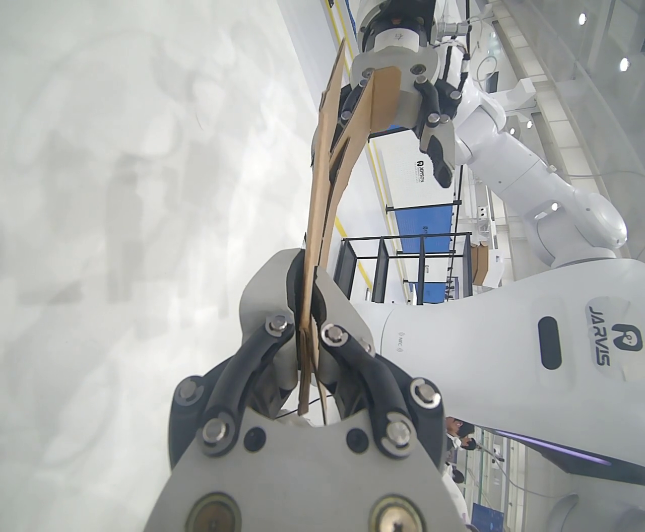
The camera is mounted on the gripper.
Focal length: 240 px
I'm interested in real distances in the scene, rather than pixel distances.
Q1. How far is it from pixel (510, 260) over to pixel (565, 134)? Tell me briefly.
A1. Around 228 cm.

Q2. Estimate depth: pixel (177, 510). Tell me briefly.
A2. It's 5 cm away.

Q3. How far is it from pixel (513, 44) over to pixel (177, 510)? Tell me briefly.
A3. That's roughly 694 cm.

